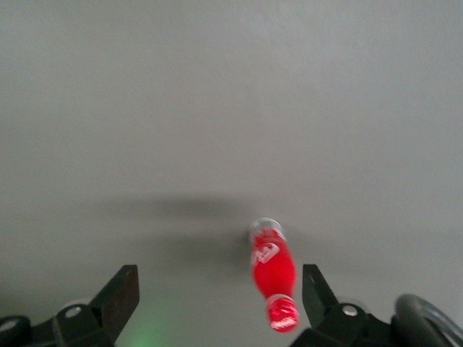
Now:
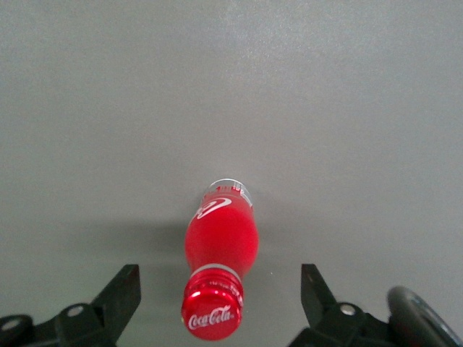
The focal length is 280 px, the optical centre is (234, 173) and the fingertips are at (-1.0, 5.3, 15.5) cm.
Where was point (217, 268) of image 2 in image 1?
[281, 297]
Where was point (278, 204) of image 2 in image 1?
[303, 234]
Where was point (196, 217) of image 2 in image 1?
[257, 259]
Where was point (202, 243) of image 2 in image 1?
[269, 281]
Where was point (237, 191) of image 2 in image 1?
[276, 232]
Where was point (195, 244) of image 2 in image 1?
[264, 281]
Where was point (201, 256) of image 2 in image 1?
[270, 290]
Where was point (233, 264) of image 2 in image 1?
[287, 291]
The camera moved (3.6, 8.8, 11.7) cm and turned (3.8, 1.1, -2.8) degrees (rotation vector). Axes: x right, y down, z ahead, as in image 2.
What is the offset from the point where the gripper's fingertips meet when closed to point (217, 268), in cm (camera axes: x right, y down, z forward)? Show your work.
In image 1: (281, 297)
Lens distortion: small
Without the rotation = (281, 297) rotated by (-3.8, -1.1, 2.8) degrees = (270, 322)
Parallax in y = 322 − 268 = 54 px
Pixels from centre = 322 − 173 = 149 px
Depth = (focal length × move down − pixels from centre × move ahead) ÷ parallax = (280 × 8.8 − 149 × 11.7) ÷ 54 = (2464 − 1743.3) ÷ 54 = 720.7 ÷ 54 = 13.3 cm
Right of the camera = (x − centre x) × depth ÷ focal length = (217 − 234) × 13.3 ÷ 280 = -0.8 cm
Down from the camera = (y − centre y) × depth ÷ focal length = (268 − 173) × 13.3 ÷ 280 = 4.5 cm
From the fingertips = (right, down, depth) − fingertips = (-0.8, 4.5, 13.3) − (-1.0, 5.3, 15.5) = (0.2, -0.8, -2.2) cm
If I closed now, would that point be between the fingertips? maybe
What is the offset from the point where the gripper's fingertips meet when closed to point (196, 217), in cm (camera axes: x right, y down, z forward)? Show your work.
In image 1: (257, 259)
Lens distortion: small
Without the rotation = (257, 259) rotated by (-3.8, -1.1, 2.8) degrees = (247, 281)
Parallax in y = 281 − 217 = 64 px
Pixels from centre = 281 − 173 = 108 px
Depth = (focal length × move down − pixels from centre × move ahead) ÷ parallax = (280 × 8.8 − 108 × 11.7) ÷ 64 = (2464 − 1263.6) ÷ 64 = 1200.4 ÷ 64 = 18.8 cm
Right of the camera = (x − centre x) × depth ÷ focal length = (196 − 234) × 18.8 ÷ 280 = -2.6 cm
Down from the camera = (y − centre y) × depth ÷ focal length = (217 − 173) × 18.8 ÷ 280 = 3.0 cm
From the fingertips = (right, down, depth) − fingertips = (-2.6, 3.0, 18.8) − (-1.0, 5.3, 15.5) = (-1.6, -2.3, 3.3) cm
If I closed now, would that point be between the fingertips? no
